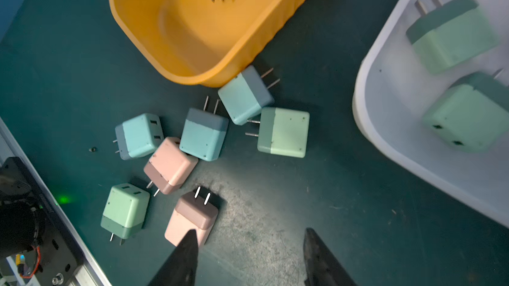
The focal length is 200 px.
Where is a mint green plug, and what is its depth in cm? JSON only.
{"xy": [451, 34], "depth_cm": 16.2}
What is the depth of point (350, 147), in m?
0.20
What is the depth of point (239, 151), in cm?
22.8
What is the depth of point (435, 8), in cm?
16.6
